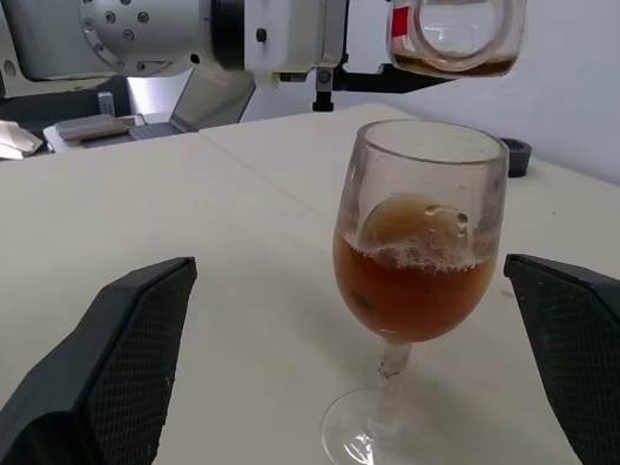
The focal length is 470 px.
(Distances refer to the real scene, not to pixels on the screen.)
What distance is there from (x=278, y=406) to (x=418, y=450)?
83mm

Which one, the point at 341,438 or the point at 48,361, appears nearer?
the point at 48,361

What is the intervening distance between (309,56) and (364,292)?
10.8cm

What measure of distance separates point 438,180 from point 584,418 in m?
0.111

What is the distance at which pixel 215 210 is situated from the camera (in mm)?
502

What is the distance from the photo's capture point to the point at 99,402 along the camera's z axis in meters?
0.060

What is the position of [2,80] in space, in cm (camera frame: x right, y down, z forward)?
(-16.5, -8.2, 24.5)

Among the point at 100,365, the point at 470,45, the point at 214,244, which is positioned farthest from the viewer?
the point at 214,244

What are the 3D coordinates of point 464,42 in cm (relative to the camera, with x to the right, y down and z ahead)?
(6.6, -8.2, 19.9)

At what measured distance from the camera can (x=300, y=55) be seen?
0.206m

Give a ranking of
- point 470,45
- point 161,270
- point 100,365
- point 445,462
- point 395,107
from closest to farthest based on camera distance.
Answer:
point 100,365 < point 161,270 < point 470,45 < point 445,462 < point 395,107

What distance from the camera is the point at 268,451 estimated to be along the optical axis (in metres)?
0.251

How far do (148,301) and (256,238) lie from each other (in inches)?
14.88

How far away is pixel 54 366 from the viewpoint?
0.061 m

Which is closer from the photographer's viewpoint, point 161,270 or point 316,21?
point 161,270

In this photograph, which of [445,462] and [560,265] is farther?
[445,462]

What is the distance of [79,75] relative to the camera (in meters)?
0.258

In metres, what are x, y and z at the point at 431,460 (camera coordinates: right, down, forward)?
(0.065, 0.123, 0.251)

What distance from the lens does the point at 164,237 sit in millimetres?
447

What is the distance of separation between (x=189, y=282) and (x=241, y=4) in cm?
19.4

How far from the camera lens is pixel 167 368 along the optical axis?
0.082 metres

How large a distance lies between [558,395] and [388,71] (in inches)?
7.53

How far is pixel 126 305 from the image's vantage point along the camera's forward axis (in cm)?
7.1
